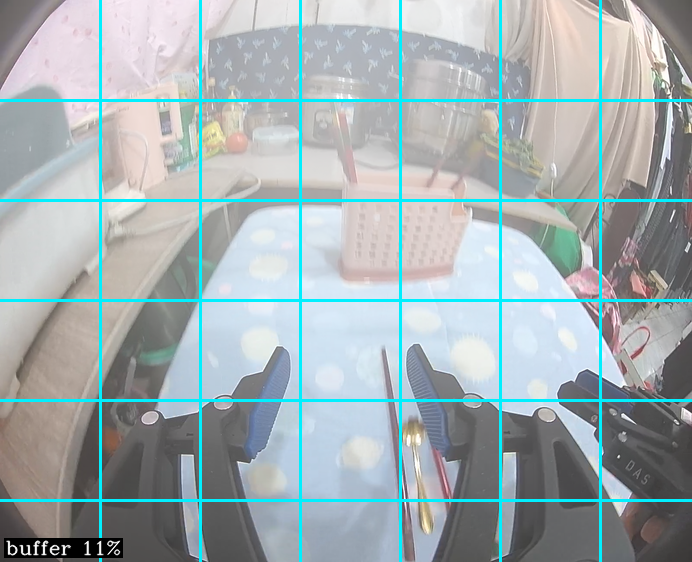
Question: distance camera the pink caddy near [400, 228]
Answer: Approx. 33.4 cm.

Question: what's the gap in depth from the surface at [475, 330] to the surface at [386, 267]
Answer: Approx. 5.2 cm.

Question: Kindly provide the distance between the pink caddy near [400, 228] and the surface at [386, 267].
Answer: Approx. 6.4 cm.

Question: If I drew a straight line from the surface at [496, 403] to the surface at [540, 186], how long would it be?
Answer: Approx. 116.7 cm.

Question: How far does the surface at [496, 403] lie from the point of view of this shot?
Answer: Approx. 24.3 cm.

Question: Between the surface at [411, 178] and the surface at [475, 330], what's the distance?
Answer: Approx. 22.9 cm.

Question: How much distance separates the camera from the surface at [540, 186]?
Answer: Approx. 94.2 cm.

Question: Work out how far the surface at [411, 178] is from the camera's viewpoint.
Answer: Approx. 35.2 cm.

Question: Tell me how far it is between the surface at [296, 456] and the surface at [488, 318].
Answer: Approx. 30.4 cm.

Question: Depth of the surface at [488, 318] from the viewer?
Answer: Approx. 33.9 cm.

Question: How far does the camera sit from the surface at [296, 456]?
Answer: Approx. 19.8 cm.

